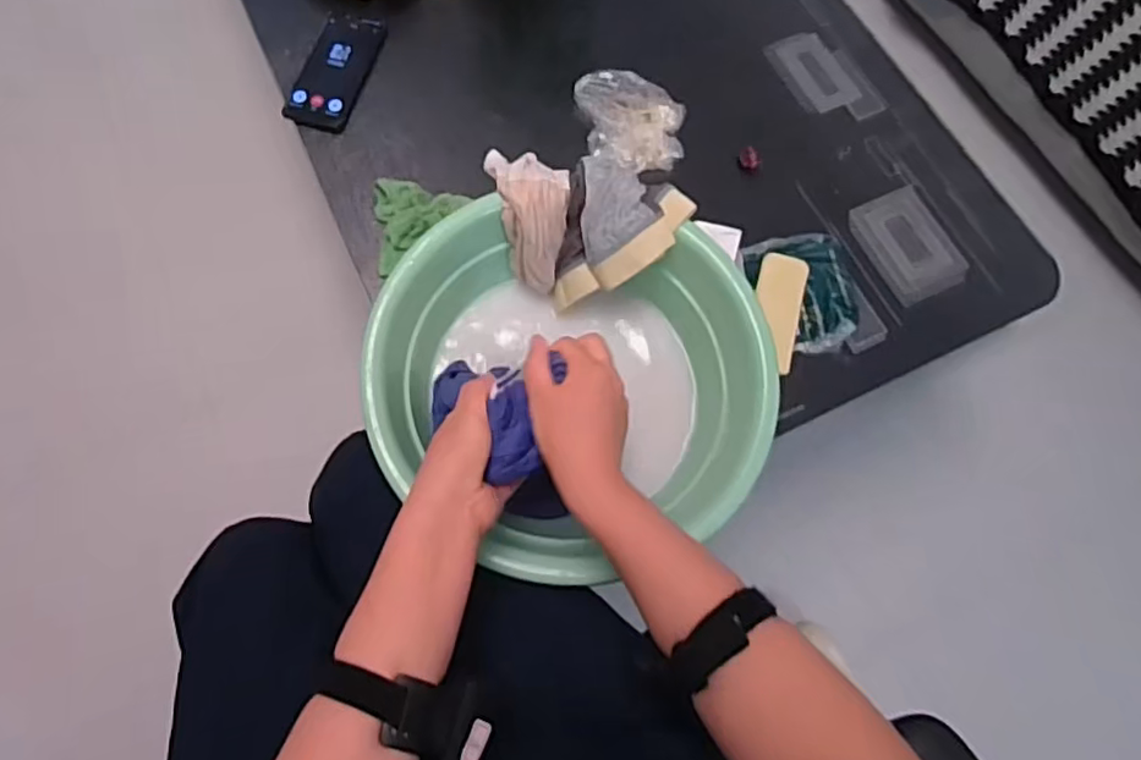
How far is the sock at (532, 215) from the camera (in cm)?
69.0
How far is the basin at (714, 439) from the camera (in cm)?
66.1
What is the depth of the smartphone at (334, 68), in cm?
86.5
